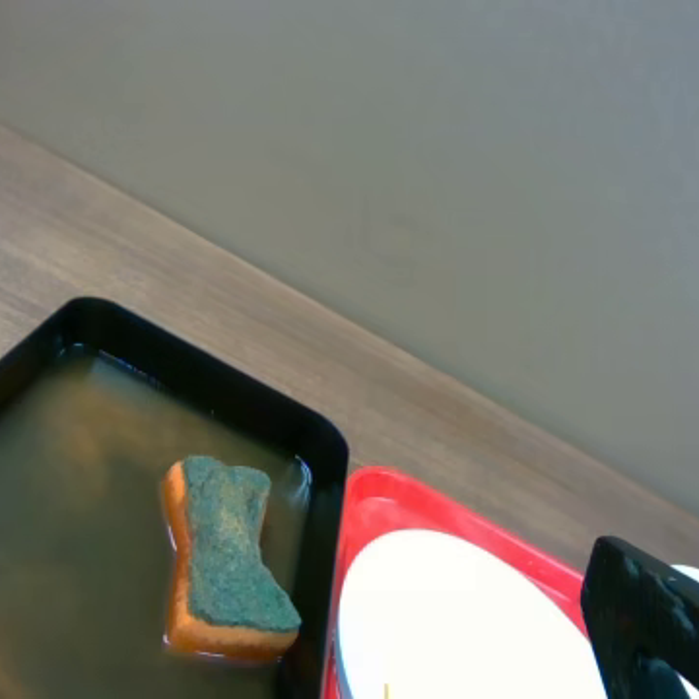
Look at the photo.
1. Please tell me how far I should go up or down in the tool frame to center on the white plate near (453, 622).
222 mm down
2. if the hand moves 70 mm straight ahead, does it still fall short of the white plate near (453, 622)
Yes
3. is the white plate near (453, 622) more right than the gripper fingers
Yes
